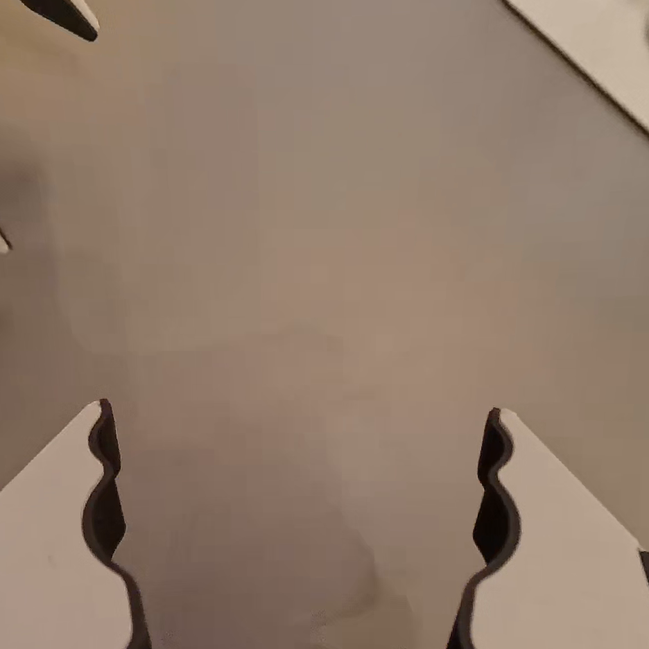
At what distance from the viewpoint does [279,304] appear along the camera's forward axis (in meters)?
0.226

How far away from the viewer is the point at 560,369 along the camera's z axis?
228 mm

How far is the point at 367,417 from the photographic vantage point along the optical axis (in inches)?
7.98

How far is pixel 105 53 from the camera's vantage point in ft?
0.962

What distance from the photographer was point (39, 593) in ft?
0.228

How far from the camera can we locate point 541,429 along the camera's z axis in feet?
0.691

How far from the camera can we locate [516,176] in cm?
28.8

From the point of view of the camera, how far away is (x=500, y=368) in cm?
22.4

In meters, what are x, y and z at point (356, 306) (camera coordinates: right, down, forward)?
(0.012, -0.004, 0.231)

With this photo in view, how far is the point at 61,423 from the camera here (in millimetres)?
183
